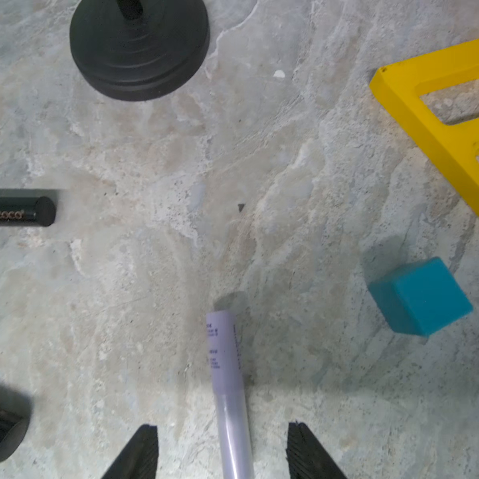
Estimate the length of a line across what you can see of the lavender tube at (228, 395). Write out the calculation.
Real span ≈ 1.7 cm
Edge pixels: (214, 397), (244, 393)
Apparent span = √((244 - 214)² + (397 - 393)²) = 30 px
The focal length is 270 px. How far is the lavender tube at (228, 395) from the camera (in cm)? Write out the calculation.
Distance = focal length × real span / apparent span = 270 × 1.7 / 30 = 15.3 cm
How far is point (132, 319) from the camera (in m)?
0.167
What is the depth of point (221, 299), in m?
0.165
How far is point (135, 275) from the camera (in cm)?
17.0
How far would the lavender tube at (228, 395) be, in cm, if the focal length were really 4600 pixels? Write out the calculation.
Distance = focal length × real span / apparent span = 4600 × 1.7 / 30 = 260.7 cm
